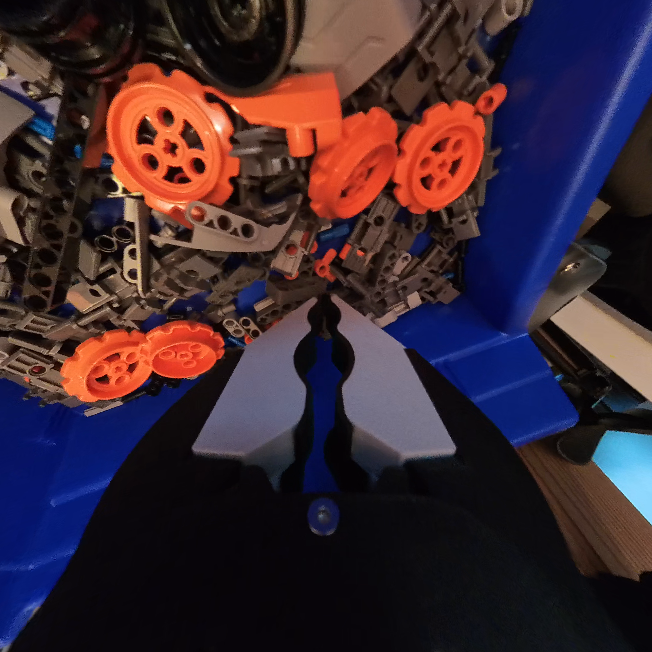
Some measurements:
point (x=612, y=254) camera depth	8 in
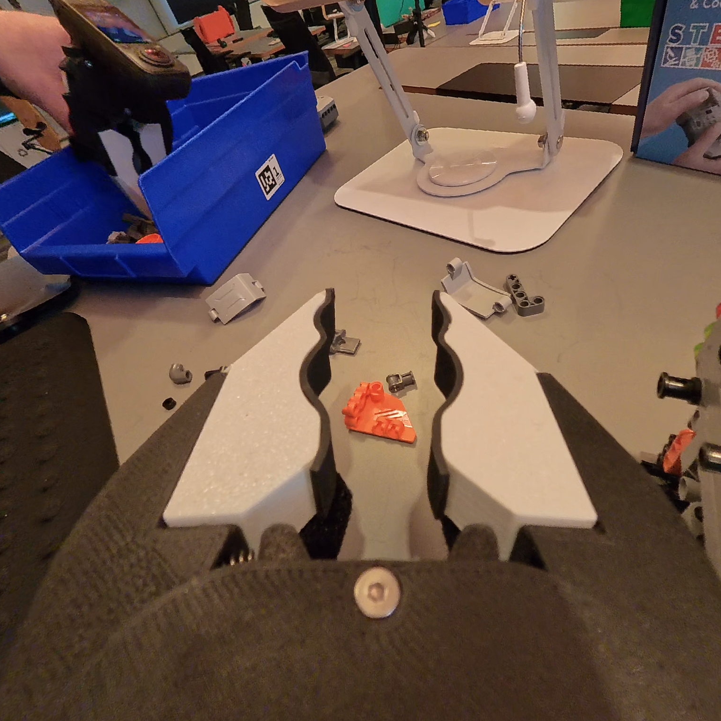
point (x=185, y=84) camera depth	12 in
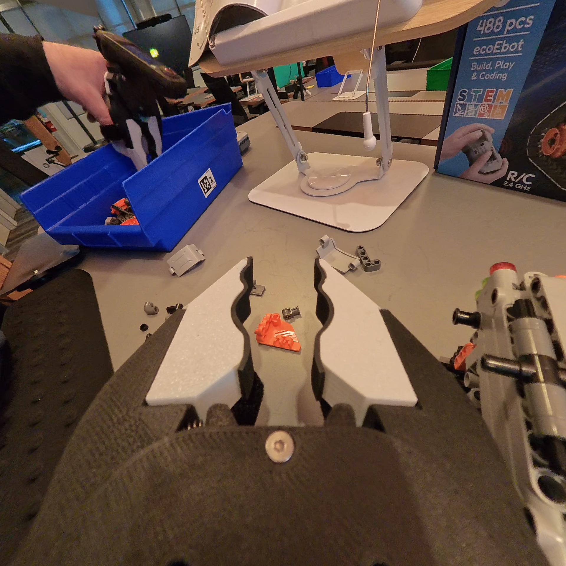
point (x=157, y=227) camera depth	12 in
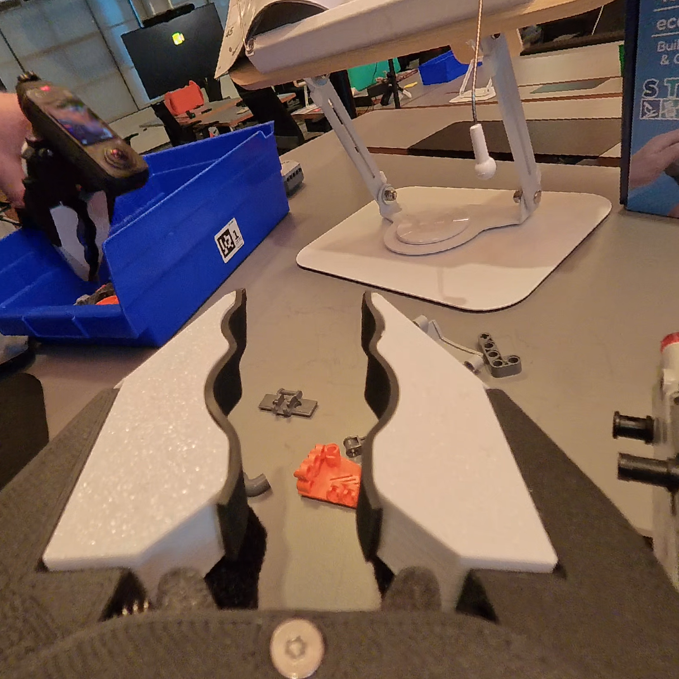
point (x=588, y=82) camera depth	67 in
